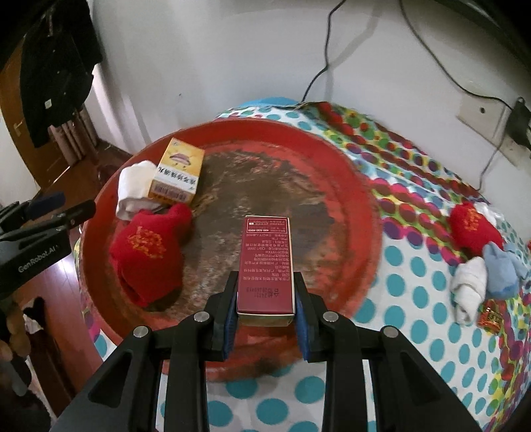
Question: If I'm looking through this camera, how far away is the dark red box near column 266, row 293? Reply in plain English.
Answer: I'd say 9.7 centimeters.

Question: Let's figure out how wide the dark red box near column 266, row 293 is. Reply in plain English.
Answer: About 2.8 centimeters.

